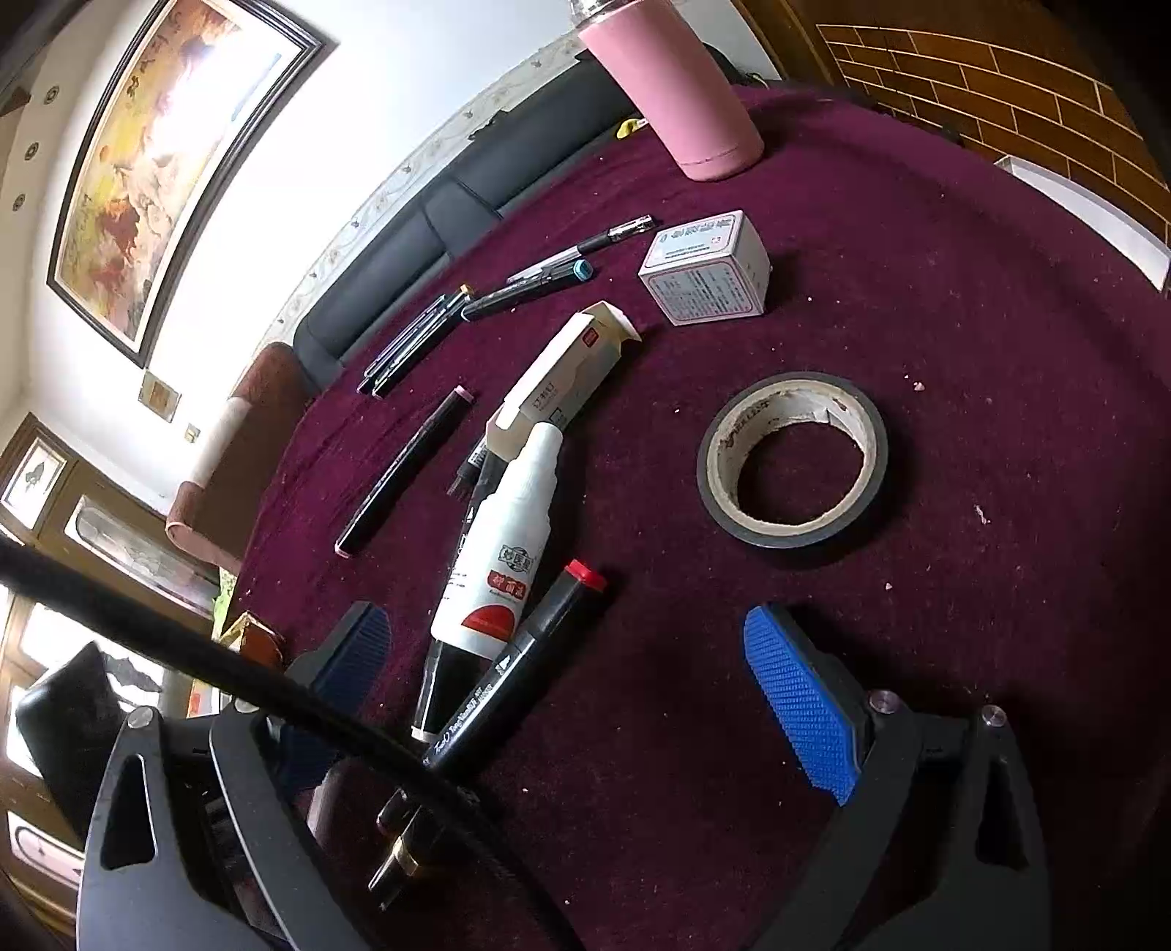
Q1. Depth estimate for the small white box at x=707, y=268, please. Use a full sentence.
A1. Seen from the camera, the small white box at x=707, y=268 lies at a depth of 15.5 centimetres.

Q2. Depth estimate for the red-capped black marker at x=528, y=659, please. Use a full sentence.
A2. Seen from the camera, the red-capped black marker at x=528, y=659 lies at a depth of 14.3 centimetres.

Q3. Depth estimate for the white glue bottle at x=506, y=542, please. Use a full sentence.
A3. Seen from the camera, the white glue bottle at x=506, y=542 lies at a depth of 16.2 centimetres.

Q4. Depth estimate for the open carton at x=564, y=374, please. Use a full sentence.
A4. Seen from the camera, the open carton at x=564, y=374 lies at a depth of 19.4 centimetres.

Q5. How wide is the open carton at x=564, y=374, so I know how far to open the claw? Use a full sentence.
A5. The open carton at x=564, y=374 is approximately 3.0 centimetres in width.

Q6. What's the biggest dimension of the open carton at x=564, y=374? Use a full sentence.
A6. A ruler laid along the open carton at x=564, y=374 would read about 8.7 centimetres.

